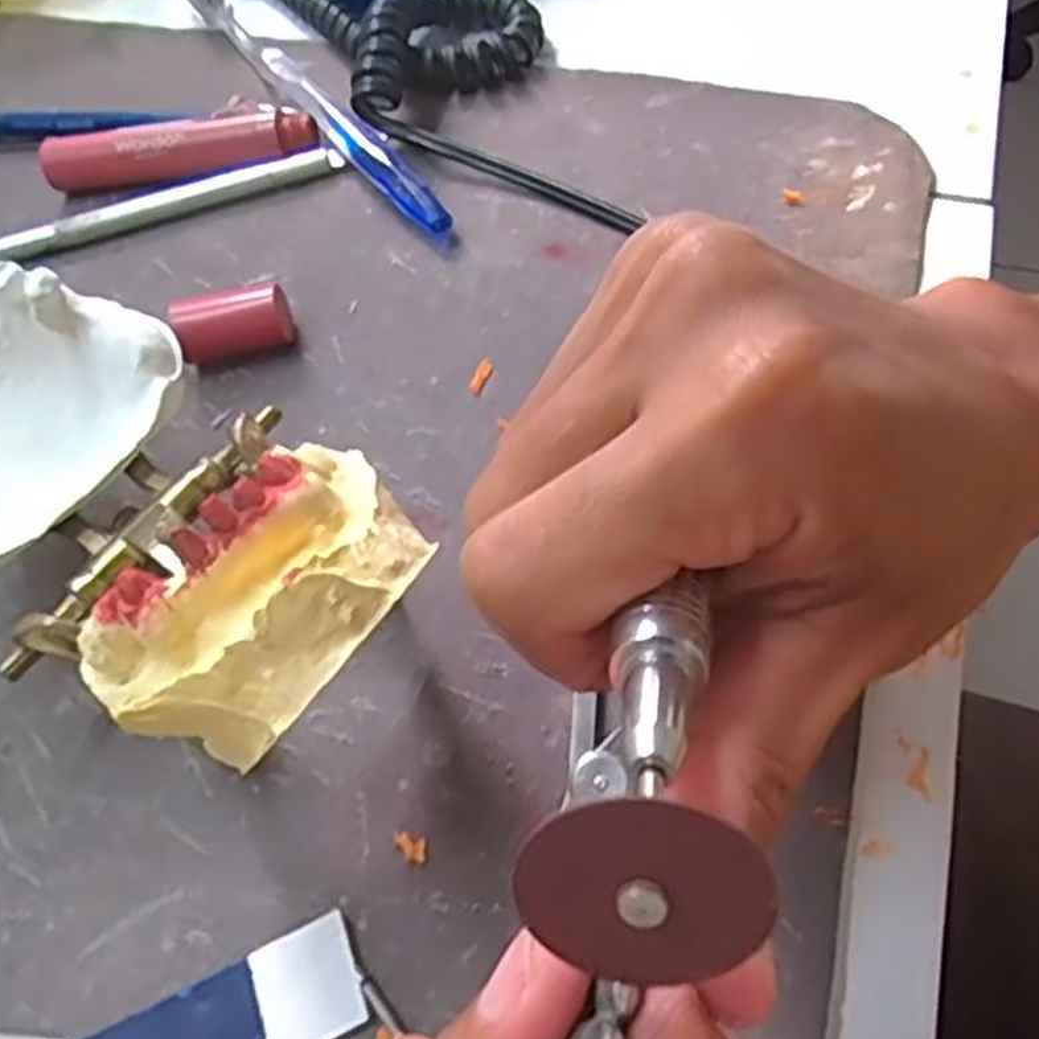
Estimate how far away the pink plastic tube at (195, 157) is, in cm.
32.1
